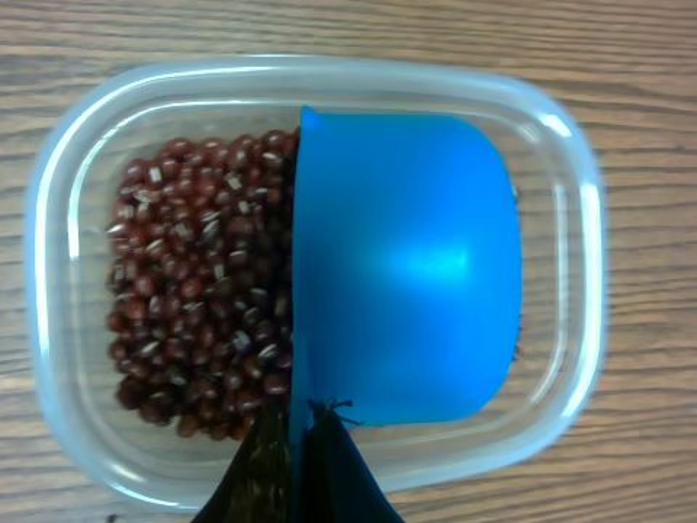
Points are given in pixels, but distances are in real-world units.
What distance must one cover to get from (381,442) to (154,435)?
0.095 metres

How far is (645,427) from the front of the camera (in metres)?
0.249

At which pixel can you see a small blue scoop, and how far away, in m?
(408, 269), 0.094 m

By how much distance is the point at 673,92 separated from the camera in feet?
0.803

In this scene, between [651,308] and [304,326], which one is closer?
[304,326]

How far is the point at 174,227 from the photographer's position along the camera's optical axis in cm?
13.2

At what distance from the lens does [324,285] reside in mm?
93

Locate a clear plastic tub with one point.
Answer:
(67,189)

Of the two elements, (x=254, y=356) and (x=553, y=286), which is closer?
(x=254, y=356)

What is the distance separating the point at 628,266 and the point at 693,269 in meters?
0.040

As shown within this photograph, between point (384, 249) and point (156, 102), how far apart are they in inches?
4.80

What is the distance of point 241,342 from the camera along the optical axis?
130mm

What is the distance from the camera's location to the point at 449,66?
0.688 ft

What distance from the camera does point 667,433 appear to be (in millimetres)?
253

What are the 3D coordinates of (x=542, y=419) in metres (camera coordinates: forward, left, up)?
(0.229, -0.091, -0.074)

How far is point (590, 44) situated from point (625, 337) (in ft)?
0.467

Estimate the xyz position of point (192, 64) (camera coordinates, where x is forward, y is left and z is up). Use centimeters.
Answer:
(17.5, 6.0, 7.5)

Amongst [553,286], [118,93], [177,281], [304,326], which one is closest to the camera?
[304,326]

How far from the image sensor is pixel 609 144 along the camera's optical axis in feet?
0.772
